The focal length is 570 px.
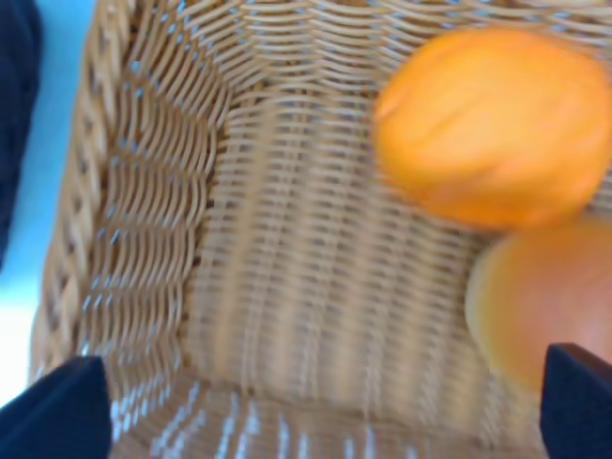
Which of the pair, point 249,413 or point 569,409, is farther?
point 249,413

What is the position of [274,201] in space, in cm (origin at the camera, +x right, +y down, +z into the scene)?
(-1.2, -1.3, 22.9)

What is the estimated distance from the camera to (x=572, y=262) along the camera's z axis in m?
0.18

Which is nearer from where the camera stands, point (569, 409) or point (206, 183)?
point (569, 409)

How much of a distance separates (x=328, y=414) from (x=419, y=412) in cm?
3.6

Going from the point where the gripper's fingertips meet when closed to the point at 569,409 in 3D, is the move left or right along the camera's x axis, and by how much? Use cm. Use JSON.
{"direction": "right", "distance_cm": 4.4}

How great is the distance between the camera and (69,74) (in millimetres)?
247

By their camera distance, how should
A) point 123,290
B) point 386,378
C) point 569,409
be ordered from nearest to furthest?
1. point 569,409
2. point 123,290
3. point 386,378

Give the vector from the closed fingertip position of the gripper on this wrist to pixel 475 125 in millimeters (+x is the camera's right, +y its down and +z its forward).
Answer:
(44, -61, 44)

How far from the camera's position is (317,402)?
0.23m

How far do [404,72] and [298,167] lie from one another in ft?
0.22

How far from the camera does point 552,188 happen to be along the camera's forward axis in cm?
17.2

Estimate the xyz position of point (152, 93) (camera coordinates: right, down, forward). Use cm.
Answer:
(-4.9, -4.5, 18.8)

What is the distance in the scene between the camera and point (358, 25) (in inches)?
7.53

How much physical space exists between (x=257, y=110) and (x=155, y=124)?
0.158 feet

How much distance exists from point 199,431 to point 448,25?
0.16 m

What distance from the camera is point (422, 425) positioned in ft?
0.75

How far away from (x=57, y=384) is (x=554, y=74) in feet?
0.48

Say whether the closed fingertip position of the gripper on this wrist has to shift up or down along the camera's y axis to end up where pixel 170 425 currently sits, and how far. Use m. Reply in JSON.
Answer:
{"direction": "down", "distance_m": 0.038}

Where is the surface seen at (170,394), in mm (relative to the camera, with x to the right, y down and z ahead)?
(-51, 61, 221)

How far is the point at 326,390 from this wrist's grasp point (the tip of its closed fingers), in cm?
11.5

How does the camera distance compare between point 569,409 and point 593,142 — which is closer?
point 569,409

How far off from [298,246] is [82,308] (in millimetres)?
84

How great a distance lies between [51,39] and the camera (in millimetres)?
247

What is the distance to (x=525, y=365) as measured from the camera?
0.19 m

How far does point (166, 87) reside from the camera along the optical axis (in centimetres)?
19.3

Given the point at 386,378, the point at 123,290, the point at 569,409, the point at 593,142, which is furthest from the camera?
the point at 386,378
